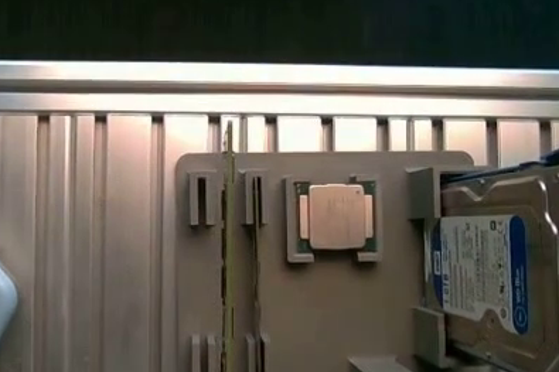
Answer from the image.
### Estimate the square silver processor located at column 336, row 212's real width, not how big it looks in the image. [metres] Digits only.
0.038

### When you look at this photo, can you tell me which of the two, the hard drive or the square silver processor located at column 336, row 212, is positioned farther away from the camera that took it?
square silver processor

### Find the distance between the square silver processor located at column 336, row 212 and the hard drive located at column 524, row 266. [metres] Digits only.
0.124

